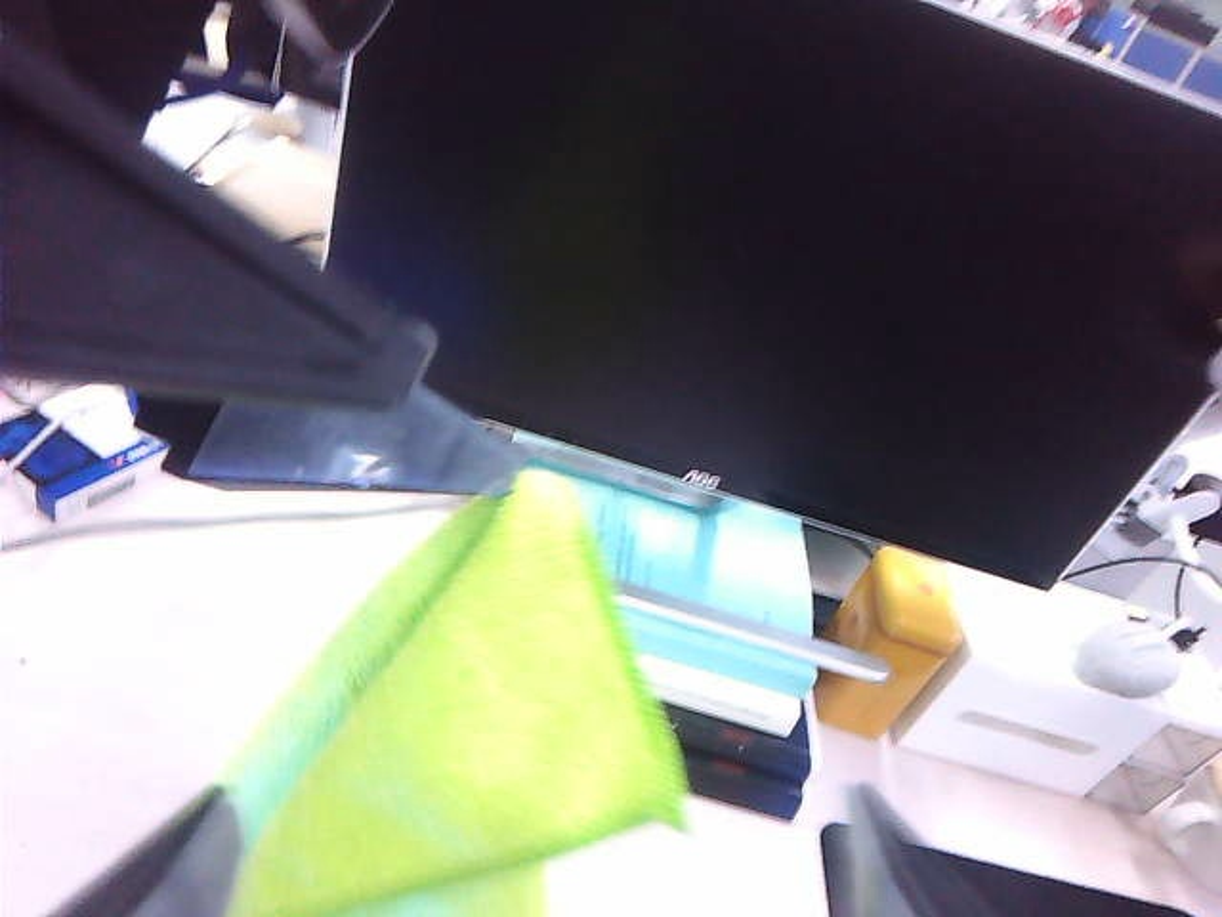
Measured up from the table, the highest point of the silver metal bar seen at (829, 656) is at 103 millimetres.
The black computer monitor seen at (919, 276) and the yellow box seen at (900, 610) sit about 266 millimetres from each other.
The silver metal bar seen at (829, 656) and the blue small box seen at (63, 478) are 564 millimetres apart.
